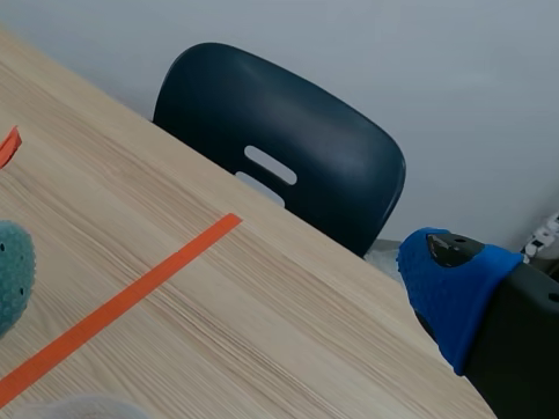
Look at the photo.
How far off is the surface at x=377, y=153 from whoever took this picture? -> Somewhere near 68.3 cm.
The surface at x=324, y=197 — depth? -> The surface at x=324, y=197 sits about 72.7 cm away.
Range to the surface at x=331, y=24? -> Estimated at 108.7 cm.
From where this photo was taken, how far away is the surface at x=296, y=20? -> It's about 106.3 cm away.
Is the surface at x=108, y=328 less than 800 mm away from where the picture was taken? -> Yes
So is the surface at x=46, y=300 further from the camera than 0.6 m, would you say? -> No
